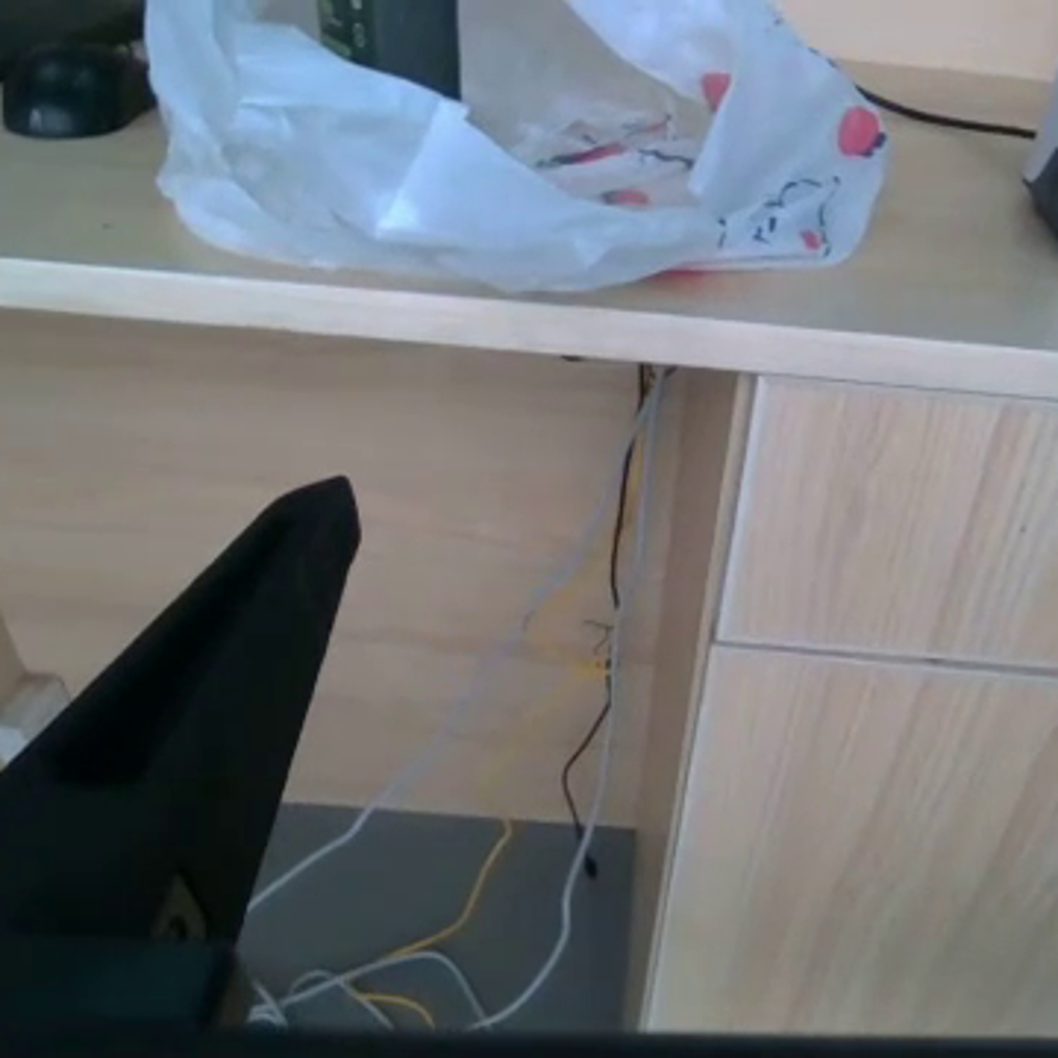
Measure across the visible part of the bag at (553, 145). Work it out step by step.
Actual size ≈ 28.7 cm
Opposite edges: (168, 145), (886, 145)
Apparent size = 886 - 168 = 718 px
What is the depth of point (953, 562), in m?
0.395
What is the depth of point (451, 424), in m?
0.857
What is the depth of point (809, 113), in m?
0.398
